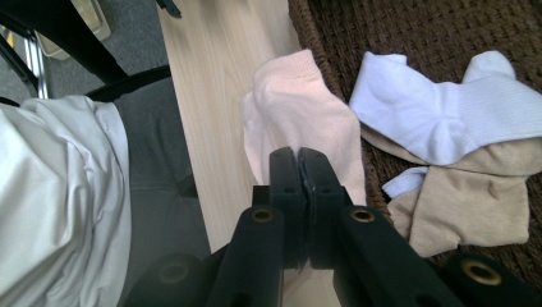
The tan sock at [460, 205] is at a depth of 9.6 inches.
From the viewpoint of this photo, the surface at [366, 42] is 12.5 inches away.
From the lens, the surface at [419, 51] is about 11.9 inches away.
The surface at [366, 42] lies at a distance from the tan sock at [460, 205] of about 7.7 inches.
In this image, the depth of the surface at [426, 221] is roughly 9.6 inches.
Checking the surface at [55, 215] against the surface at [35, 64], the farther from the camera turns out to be the surface at [35, 64].
